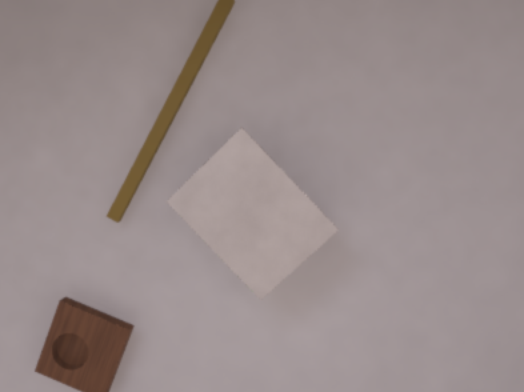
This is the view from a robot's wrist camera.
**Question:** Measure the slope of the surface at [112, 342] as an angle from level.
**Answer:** 0°

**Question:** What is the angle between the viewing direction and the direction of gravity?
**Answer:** 4°

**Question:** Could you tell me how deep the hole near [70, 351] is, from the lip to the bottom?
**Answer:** 10 mm

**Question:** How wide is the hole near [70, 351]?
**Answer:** 37 mm

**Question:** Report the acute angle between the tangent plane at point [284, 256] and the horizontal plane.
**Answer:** 0°

